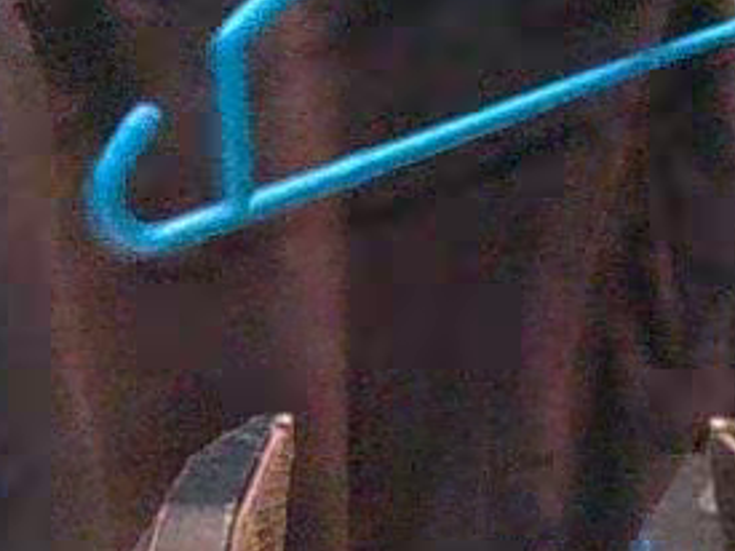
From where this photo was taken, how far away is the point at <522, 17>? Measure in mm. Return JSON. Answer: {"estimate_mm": 286}
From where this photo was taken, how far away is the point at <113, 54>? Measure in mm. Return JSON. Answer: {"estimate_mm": 230}
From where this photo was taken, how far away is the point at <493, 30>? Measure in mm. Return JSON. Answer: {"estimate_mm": 284}
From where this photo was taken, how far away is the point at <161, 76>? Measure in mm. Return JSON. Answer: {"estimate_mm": 238}
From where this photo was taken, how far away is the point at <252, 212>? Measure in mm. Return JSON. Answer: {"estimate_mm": 259}
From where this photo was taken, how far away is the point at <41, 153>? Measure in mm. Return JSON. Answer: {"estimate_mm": 229}
